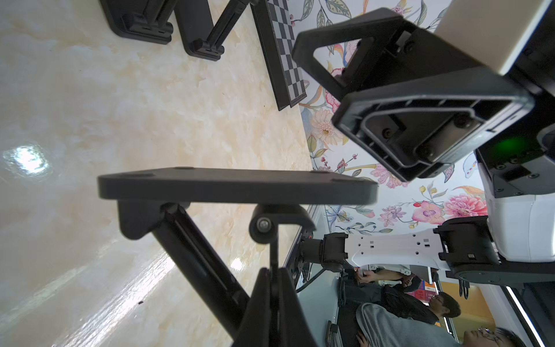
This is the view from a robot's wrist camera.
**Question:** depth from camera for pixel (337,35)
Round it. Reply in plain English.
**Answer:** Seen from the camera, pixel (337,35) lies at a depth of 12 centimeters.

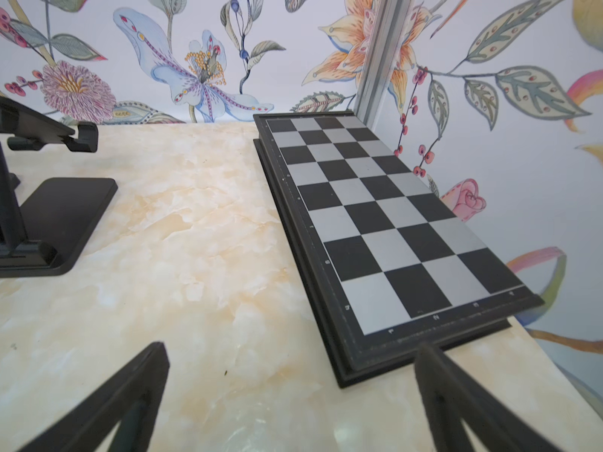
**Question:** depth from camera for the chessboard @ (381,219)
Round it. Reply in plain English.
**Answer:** Seen from the camera, the chessboard @ (381,219) lies at a depth of 24 centimeters.

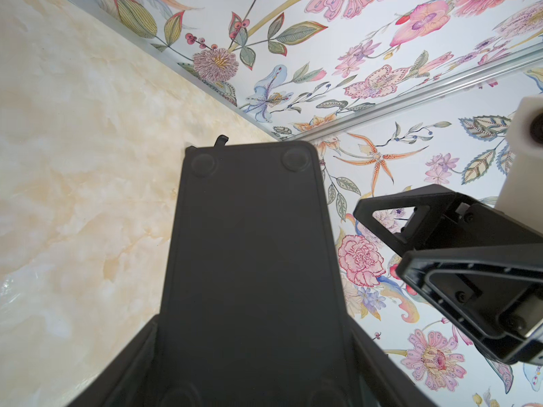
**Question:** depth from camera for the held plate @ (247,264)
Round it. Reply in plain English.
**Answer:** Seen from the camera, the held plate @ (247,264) lies at a depth of 8 centimeters.

